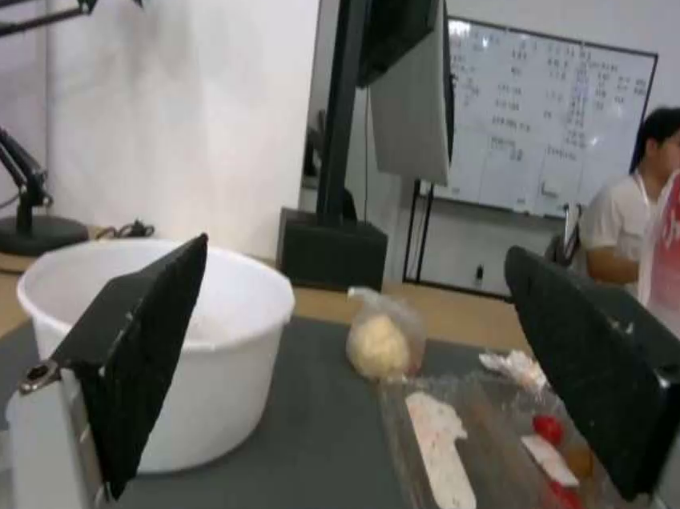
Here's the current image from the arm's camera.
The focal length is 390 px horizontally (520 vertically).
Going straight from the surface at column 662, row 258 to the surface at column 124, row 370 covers 551 millimetres.
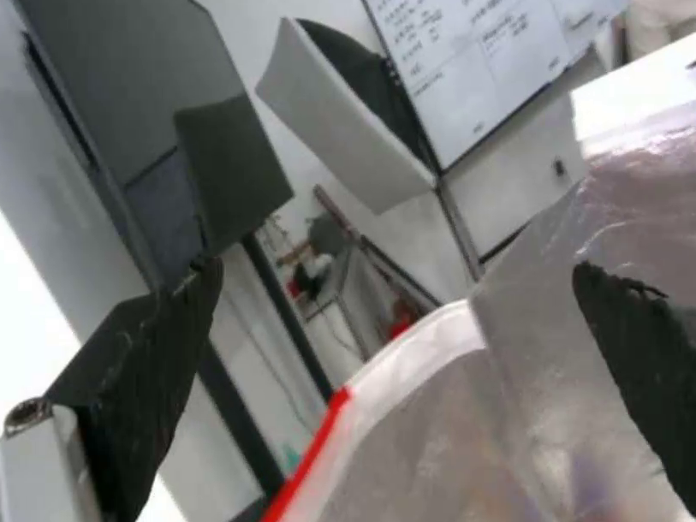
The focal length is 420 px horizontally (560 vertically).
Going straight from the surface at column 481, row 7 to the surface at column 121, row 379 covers 2933 millimetres.
